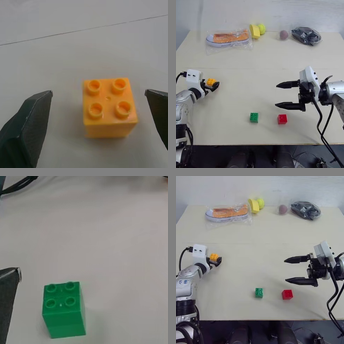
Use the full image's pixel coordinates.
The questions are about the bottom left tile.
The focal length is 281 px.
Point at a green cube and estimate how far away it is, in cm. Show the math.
Position in the image: (64, 309)
Edge pixels: (60, 283), (65, 337)
Size in pixels = √((65 − 60)² + (337 − 283)²) = 54 px
Physical size ≈ 4.6 cm
Distance from the camera = focal length × physical size / size in pixels = 281 × 4.6 / 54 = 23.9 cm
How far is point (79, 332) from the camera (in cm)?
23.6
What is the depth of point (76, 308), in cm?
21.9
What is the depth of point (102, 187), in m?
0.424
